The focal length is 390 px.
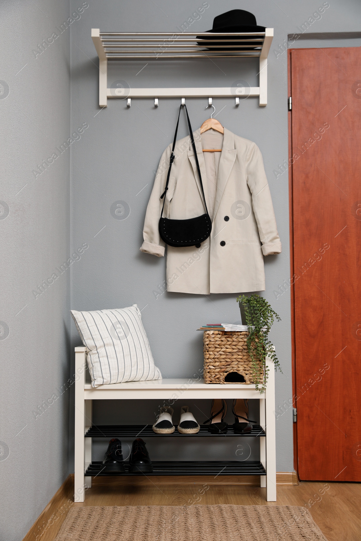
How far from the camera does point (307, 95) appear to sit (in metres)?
2.10

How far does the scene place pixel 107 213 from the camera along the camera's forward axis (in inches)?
82.3

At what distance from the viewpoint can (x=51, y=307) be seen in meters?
1.70

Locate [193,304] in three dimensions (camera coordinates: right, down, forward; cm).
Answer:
(7, 18, 206)

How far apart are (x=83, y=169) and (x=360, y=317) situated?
168 centimetres

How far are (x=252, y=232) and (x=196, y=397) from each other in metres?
0.87

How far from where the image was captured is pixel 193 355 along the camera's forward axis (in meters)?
2.05

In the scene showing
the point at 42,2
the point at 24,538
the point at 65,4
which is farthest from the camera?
the point at 65,4

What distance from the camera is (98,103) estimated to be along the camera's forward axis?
6.87 ft

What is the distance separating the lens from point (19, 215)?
1.35 meters

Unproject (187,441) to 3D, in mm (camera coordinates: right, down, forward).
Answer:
(37, 887, 2012)

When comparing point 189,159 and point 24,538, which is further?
point 189,159

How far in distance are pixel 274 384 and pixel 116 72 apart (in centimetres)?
180

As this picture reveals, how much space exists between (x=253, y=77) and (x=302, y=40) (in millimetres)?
350

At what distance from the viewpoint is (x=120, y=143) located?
2.11 meters

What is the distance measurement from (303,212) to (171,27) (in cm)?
123

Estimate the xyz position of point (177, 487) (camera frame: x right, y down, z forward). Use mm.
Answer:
(-14, 1061, 1896)

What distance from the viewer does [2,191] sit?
123 cm

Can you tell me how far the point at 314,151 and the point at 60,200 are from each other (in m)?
1.36

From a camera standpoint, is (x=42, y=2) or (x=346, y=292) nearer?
(x=42, y=2)

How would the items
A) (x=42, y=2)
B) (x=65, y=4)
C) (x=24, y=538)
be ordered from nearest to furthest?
(x=24, y=538) → (x=42, y=2) → (x=65, y=4)

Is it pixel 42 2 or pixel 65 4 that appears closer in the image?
pixel 42 2

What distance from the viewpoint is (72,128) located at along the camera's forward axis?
2100 millimetres
